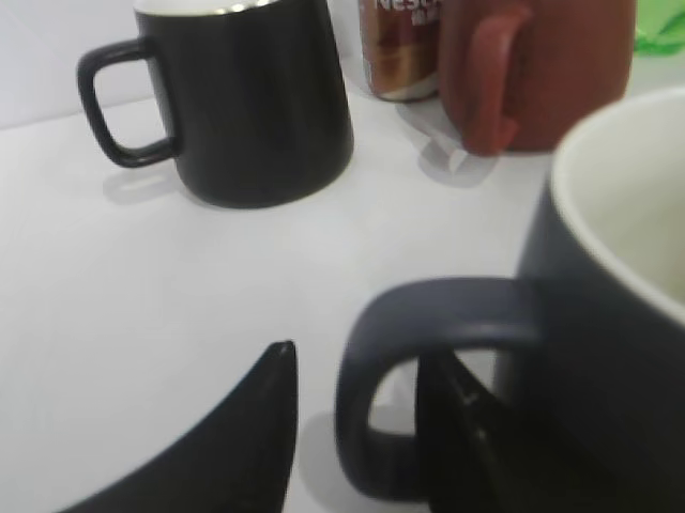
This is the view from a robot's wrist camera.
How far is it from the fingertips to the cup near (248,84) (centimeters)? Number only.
13.7
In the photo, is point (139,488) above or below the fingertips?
below
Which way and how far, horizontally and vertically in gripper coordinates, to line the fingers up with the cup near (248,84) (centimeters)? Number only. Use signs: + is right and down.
(-4.1, -5.8)
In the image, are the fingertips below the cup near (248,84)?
yes
